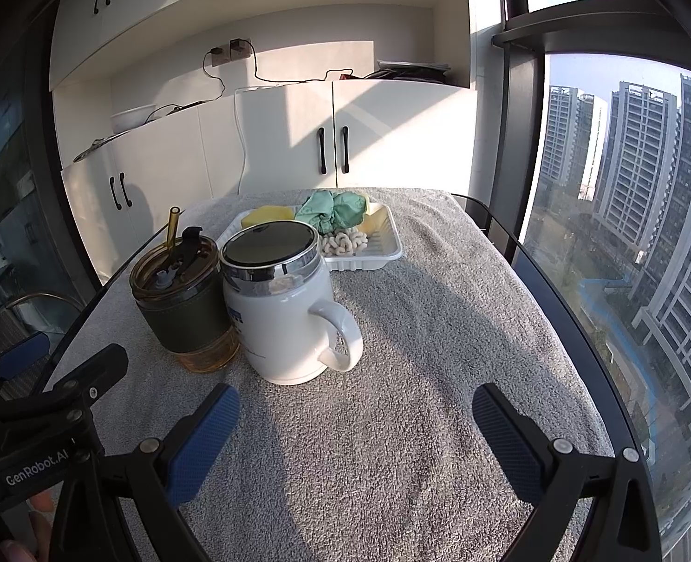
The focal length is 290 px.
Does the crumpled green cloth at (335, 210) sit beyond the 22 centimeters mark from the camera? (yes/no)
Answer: yes
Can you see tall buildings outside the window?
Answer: Yes, there are tall buildings outside the window.
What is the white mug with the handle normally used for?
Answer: It is normally used for holding drinks.
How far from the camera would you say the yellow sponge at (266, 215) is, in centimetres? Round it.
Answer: 42 centimeters
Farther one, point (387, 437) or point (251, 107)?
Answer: point (251, 107)
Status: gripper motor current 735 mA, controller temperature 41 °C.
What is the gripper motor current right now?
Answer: The gripper motor current is 735 mA.
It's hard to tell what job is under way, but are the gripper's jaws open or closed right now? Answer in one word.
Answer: Open
